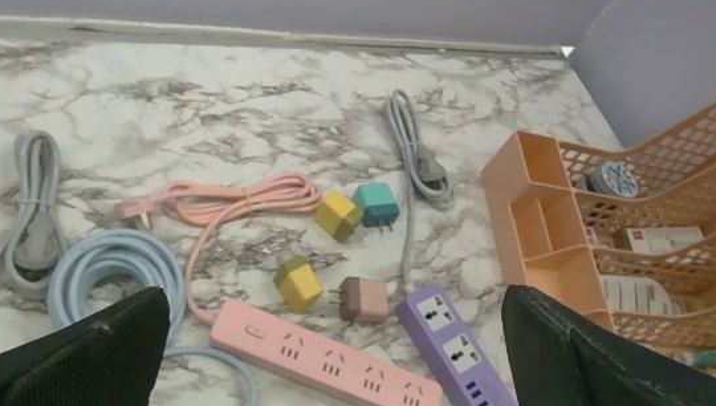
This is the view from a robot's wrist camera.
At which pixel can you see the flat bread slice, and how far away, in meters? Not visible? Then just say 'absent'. absent
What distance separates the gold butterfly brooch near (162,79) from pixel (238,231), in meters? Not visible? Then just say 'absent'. absent
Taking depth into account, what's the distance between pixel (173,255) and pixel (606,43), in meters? 0.86 m.
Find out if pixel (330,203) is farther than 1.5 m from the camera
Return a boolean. False
